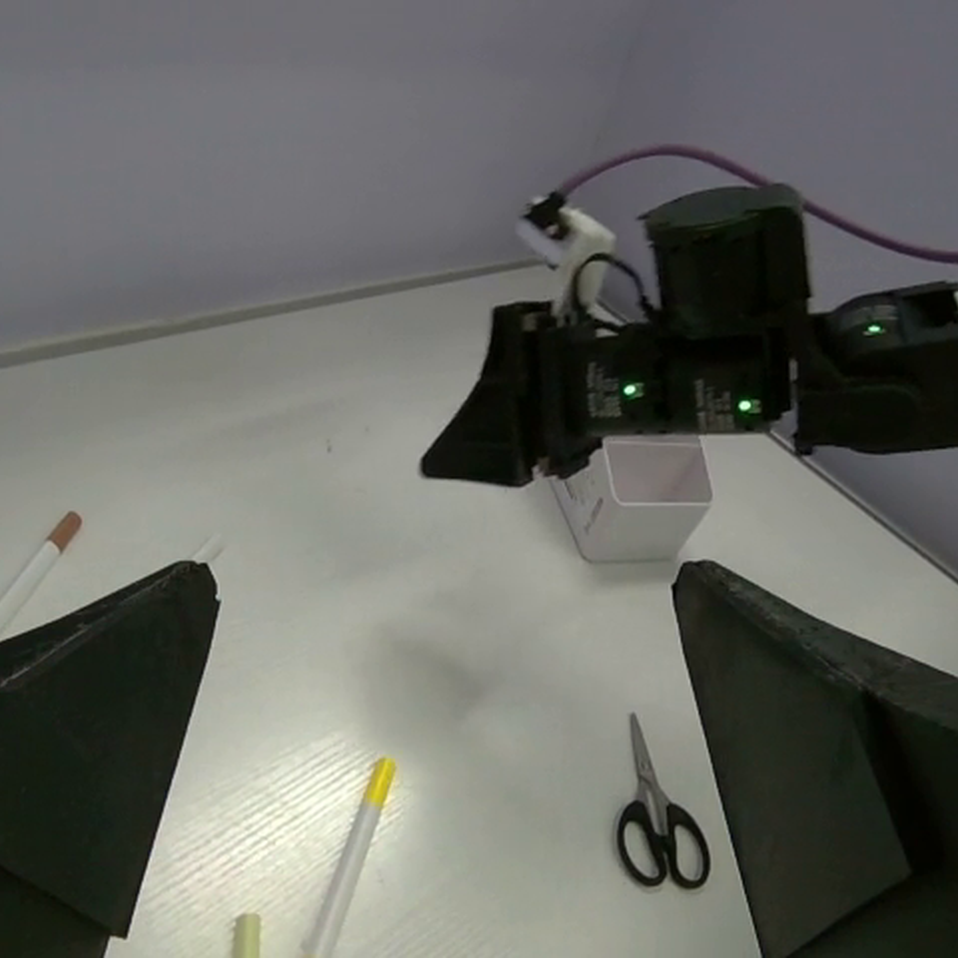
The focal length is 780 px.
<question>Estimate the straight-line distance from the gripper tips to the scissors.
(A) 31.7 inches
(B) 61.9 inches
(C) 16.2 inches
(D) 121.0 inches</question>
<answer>(C)</answer>
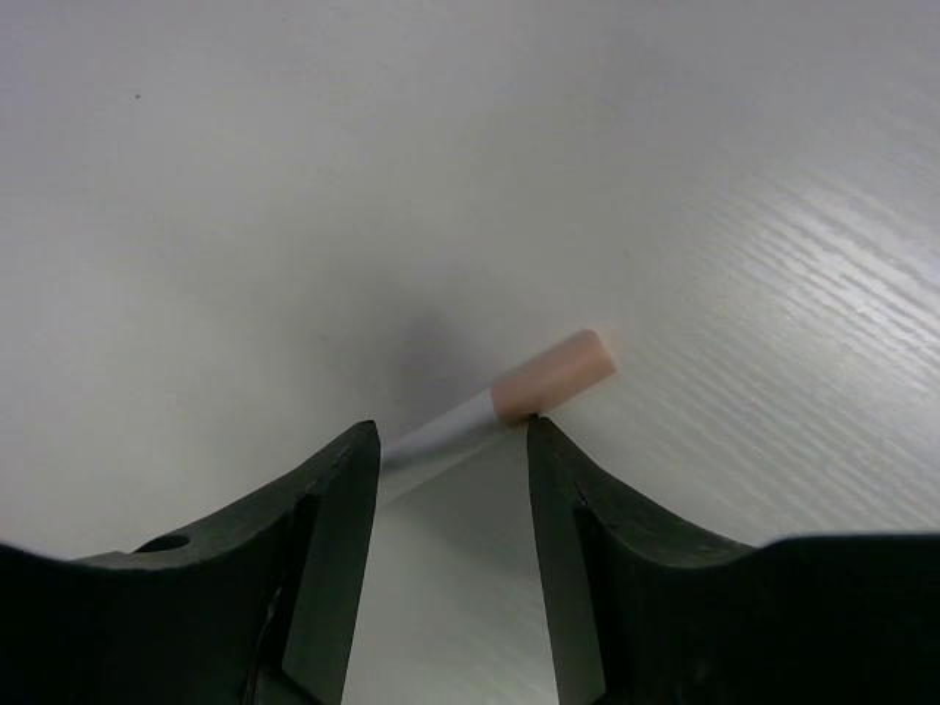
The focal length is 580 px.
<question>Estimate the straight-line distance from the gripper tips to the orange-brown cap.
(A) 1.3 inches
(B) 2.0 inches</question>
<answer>(A)</answer>
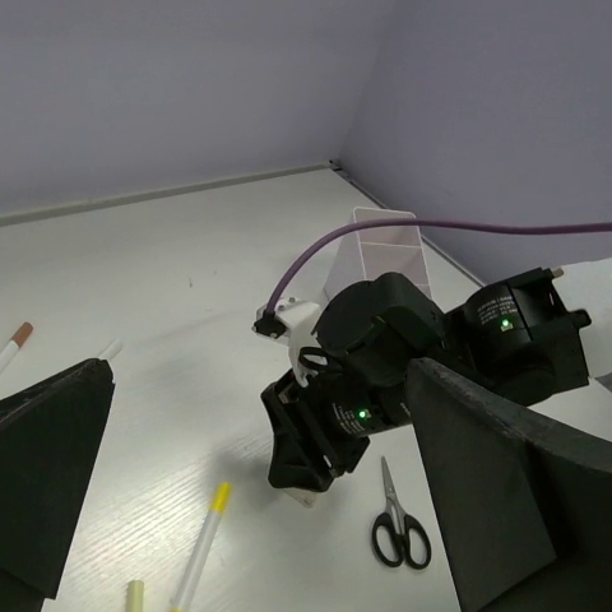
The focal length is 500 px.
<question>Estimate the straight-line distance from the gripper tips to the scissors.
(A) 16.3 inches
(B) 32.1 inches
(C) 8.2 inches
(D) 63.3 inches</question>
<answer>(A)</answer>
